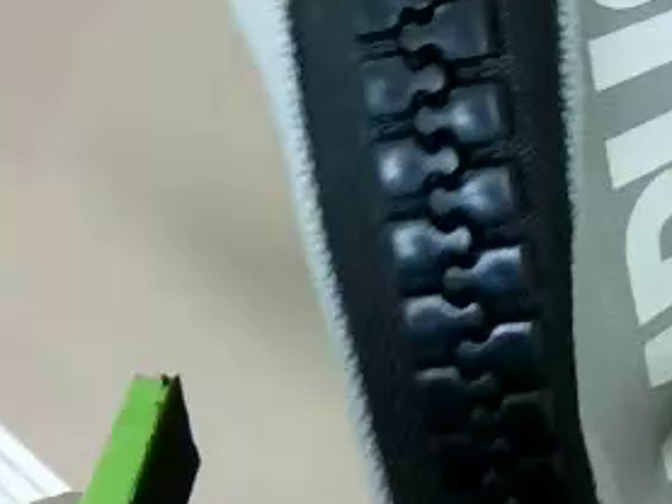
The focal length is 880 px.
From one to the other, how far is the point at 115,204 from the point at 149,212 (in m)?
0.010

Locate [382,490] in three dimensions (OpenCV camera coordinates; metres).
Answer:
(0.005, 0.028, 0.099)

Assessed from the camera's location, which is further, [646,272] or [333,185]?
[646,272]

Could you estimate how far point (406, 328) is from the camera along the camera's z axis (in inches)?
3.60

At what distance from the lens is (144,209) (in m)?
0.214

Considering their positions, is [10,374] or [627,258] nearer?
[627,258]

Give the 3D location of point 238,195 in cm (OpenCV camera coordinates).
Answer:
(-2.2, -1.3, 20.2)

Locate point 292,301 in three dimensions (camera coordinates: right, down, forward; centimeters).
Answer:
(-1.0, 1.2, 21.0)

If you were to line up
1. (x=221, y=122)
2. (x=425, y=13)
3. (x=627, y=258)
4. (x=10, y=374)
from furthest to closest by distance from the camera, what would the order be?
(x=10, y=374) → (x=221, y=122) → (x=627, y=258) → (x=425, y=13)

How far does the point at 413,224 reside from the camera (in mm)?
88

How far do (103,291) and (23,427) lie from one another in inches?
2.83

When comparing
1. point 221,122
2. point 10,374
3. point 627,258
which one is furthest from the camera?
point 10,374

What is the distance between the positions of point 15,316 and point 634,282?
0.604 feet

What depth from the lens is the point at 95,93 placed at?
0.669ft

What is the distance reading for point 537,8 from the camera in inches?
3.21

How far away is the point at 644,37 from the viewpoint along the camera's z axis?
0.114 m

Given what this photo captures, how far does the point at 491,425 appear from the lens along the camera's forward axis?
0.304 feet

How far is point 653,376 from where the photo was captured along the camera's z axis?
13.2 cm

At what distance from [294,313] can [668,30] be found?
0.395ft

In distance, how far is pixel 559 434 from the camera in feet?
0.303

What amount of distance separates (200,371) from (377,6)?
0.162m

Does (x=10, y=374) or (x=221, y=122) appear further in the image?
(x=10, y=374)
